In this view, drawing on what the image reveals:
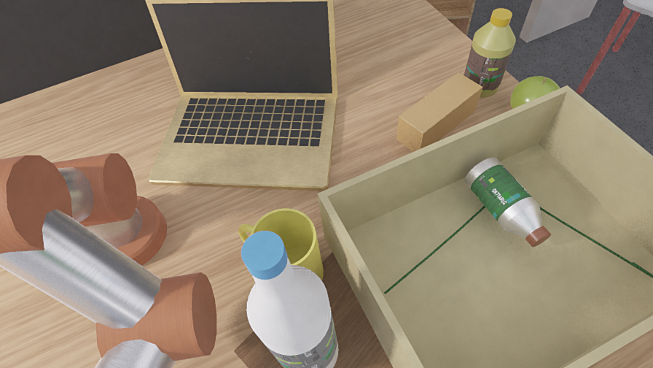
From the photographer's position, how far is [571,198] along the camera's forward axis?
2.058 feet

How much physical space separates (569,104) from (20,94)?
1.020 metres

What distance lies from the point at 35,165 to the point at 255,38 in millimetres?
422

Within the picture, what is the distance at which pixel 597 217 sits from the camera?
0.607m

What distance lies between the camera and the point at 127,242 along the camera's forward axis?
0.602m

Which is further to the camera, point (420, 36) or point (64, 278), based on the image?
point (420, 36)

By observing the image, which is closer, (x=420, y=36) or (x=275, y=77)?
(x=275, y=77)

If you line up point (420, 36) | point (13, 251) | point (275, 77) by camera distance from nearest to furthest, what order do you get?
point (13, 251) → point (275, 77) → point (420, 36)

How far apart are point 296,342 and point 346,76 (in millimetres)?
584

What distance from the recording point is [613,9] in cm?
223.3

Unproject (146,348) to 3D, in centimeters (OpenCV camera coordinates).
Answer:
(-18.0, 16.4, 41.3)

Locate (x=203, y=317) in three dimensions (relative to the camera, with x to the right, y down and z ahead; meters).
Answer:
(-0.135, 0.146, 0.453)

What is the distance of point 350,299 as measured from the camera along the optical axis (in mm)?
568

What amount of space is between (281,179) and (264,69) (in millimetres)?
215

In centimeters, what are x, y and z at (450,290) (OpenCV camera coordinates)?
(16.9, 14.5, 56.2)

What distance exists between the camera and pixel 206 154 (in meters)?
0.719

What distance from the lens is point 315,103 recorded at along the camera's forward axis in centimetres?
76.9

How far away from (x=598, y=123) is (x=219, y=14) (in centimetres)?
59.4

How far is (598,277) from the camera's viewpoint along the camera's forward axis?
558mm

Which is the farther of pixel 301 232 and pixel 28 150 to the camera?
pixel 28 150

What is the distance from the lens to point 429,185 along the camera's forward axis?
2.066 feet

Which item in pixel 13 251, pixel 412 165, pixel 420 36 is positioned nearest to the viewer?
pixel 13 251

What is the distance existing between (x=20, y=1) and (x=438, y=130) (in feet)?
2.521
